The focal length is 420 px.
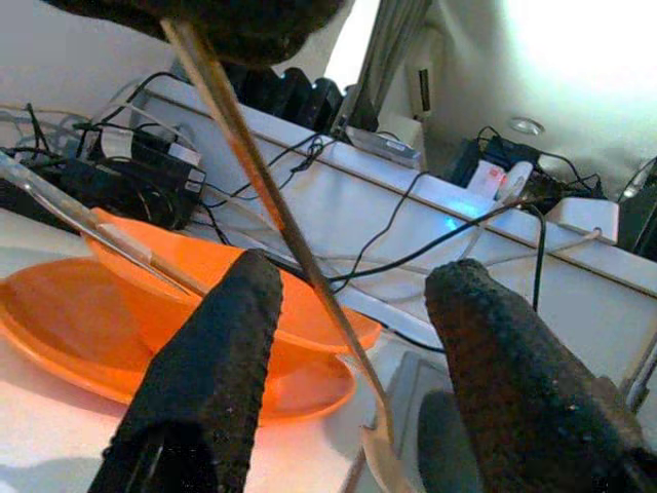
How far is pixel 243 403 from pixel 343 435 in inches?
8.43

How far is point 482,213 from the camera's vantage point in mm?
569

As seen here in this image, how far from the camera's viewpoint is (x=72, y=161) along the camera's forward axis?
1.358 ft

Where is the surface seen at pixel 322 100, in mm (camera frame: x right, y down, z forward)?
(-9, -244, 712)

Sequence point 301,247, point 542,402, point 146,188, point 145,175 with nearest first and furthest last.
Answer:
1. point 542,402
2. point 301,247
3. point 146,188
4. point 145,175

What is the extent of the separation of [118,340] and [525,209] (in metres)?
0.525

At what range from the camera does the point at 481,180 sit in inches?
24.73

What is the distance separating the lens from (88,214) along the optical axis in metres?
0.222

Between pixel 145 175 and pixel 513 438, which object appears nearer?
pixel 513 438

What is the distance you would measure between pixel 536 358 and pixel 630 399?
55.5 cm

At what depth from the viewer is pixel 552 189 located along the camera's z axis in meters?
0.583

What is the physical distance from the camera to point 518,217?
556 millimetres

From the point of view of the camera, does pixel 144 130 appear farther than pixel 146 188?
Yes

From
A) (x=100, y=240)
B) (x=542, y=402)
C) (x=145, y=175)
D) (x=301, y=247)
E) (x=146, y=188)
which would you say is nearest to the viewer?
(x=542, y=402)

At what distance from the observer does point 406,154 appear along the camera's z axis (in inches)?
22.34

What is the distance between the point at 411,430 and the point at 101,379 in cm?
22.2

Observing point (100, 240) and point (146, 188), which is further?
point (146, 188)

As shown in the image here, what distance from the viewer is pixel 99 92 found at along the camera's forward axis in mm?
684

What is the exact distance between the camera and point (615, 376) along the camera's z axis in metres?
0.530

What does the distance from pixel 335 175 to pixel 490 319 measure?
589 mm

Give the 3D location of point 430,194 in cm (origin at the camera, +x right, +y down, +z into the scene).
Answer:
(14.8, -6.7, 59.4)

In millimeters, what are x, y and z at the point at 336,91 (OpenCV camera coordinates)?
(15, -265, 733)

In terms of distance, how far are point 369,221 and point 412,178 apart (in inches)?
3.54
